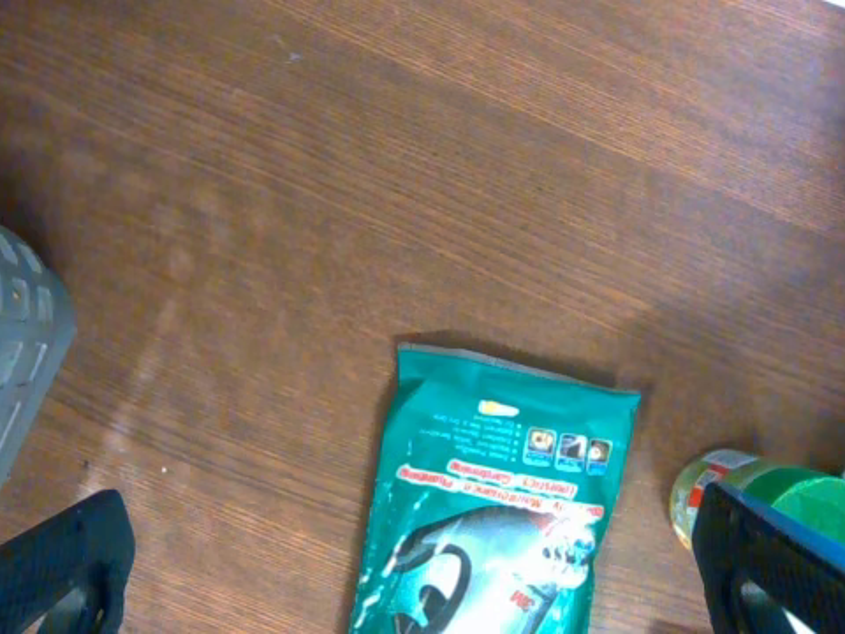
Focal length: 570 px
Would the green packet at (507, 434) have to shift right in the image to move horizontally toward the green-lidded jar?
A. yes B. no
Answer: A
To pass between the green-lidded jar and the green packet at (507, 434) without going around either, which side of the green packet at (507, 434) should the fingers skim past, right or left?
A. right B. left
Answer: A
